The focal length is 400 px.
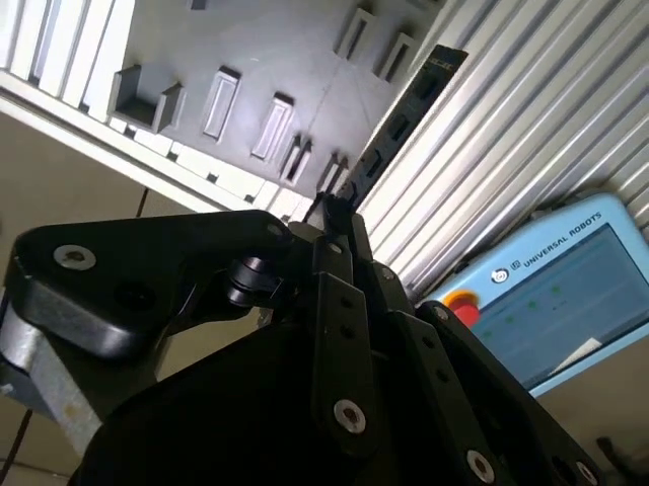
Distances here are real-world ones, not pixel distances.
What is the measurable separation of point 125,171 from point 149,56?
108mm

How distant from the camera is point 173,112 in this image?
13.15 inches

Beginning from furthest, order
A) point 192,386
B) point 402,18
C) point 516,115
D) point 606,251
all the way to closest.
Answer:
point 606,251 > point 516,115 > point 402,18 > point 192,386

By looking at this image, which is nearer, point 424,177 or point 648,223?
point 424,177

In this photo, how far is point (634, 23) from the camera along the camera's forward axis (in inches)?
12.36

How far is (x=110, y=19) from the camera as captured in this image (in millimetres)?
306

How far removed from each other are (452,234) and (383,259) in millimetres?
75

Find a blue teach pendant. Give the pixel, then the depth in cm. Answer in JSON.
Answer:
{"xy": [548, 294], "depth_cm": 41.2}

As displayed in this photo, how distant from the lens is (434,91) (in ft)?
0.435

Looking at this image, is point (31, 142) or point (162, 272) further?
point (31, 142)

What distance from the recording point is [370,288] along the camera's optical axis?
0.118m

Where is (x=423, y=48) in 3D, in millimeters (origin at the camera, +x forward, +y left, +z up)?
(319, -80, 155)

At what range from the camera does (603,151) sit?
367 millimetres

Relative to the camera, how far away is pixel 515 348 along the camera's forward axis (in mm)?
452

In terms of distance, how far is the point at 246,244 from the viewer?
0.099 meters

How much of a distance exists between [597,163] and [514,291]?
143mm

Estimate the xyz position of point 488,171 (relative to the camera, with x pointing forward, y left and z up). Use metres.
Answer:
(0.376, -0.155, 0.066)
